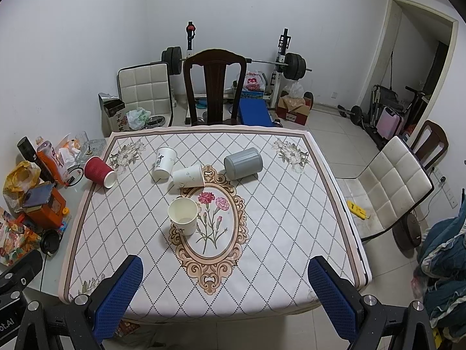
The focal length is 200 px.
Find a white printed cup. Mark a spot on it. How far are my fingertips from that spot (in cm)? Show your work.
Where the fingertips would meet: pixel (226, 254), depth ≈ 12.9 cm
White printed cup: pixel (163, 163), depth ≈ 60.4 cm
Ahead = object depth - fingertip depth = 60.4 - 12.9 = 47.5 cm
Right of the fingertips ≈ -19.5 cm
Down from the fingertips ≈ -15.1 cm
Distance = √(ahead² + right² + down²) = √(47.5² + (-19.5)² + (-15.1)²) = 53.5 cm
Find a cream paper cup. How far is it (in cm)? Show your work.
Pixel: (183, 215)
Edge pixels: (181, 230), (184, 197)
Size in pixels = √((184 - 181)² + (230 - 197)²) = 33 px
Real size ≈ 8.2 cm
Depth = focal length × real size / size in pixels = 200 × 8.2 / 33 = 49.7 cm
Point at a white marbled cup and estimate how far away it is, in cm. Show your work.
Pixel: (188, 175)
Edge pixels: (171, 177), (203, 174)
Size in pixels = √((203 - 171)² + (177 - 174)²) = 32 px
Real size ≈ 9.7 cm
Depth = focal length × real size / size in pixels = 200 × 9.7 / 32 = 60.6 cm
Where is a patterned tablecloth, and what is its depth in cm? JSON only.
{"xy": [291, 226], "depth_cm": 55.6}
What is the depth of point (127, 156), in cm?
69.6
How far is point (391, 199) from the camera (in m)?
0.830
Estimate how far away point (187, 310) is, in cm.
41.0
